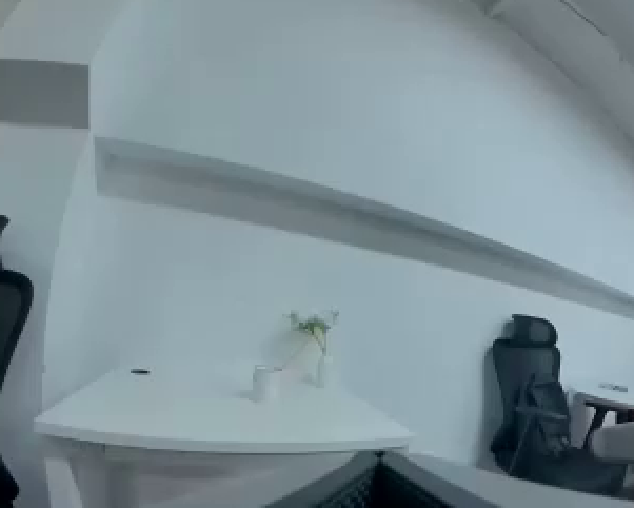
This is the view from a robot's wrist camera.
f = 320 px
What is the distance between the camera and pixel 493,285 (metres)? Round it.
roughly 1.55 metres
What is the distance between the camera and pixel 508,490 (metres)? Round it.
roughly 0.06 metres
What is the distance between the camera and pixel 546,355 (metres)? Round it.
roughly 1.40 metres
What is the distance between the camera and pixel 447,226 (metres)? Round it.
roughly 1.35 metres
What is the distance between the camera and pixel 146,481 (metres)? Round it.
roughly 0.96 metres
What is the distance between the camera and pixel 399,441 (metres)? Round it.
roughly 0.64 metres
